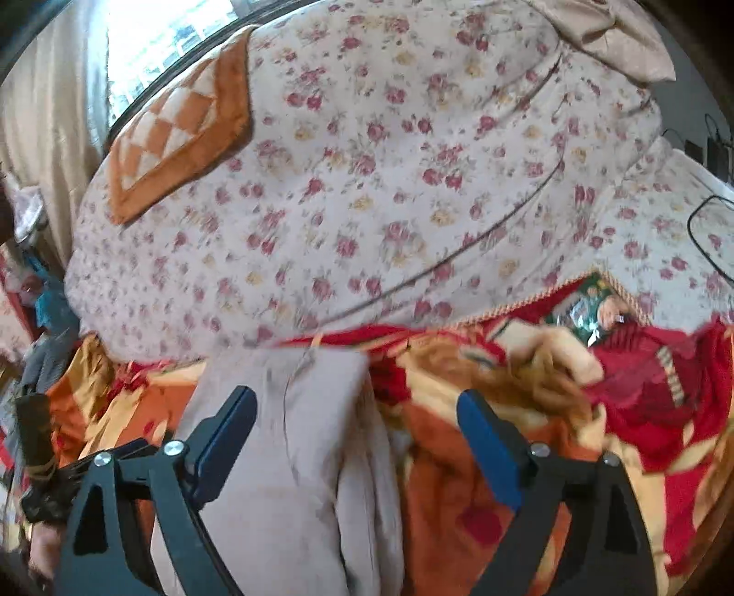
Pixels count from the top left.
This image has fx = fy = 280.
- Is there an orange checked cushion in view? Return JSON.
- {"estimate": true}
